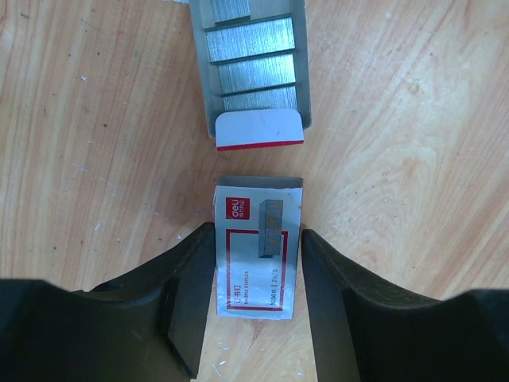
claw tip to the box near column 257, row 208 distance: 2 cm
